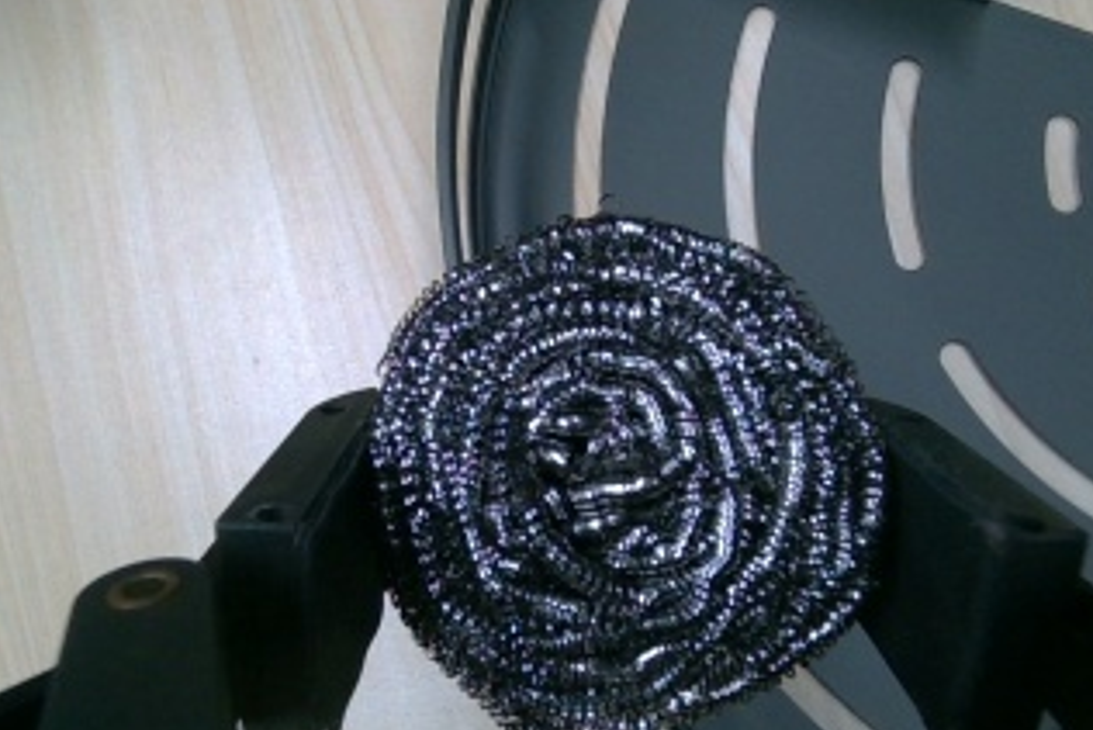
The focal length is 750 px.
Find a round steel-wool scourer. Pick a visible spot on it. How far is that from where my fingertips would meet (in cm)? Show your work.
Where the fingertips would meet: pixel (593, 441), depth ≈ 11.2 cm
Round steel-wool scourer: pixel (631, 444), depth ≈ 7.6 cm
Forward = object depth - fingertip depth = 7.6 - 11.2 = -3.6 cm
Right of the fingertips ≈ 0.1 cm
Down from the fingertips ≈ -0.2 cm
Straight-line distance = √(forward² + right² + down²) = √((-3.6)² + 0.1² + (-0.2)²) = 3.6 cm
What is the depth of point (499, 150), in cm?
20.2
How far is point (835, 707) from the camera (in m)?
0.177
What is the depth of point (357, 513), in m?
0.080
